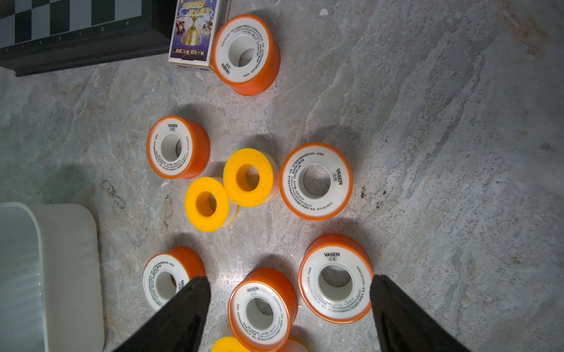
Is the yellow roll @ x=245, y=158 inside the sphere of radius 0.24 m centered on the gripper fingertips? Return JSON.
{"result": true}
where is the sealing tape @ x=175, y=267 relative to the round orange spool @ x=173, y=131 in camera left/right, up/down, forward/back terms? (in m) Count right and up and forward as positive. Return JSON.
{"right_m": 0.001, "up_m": -0.148, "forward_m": 0.002}
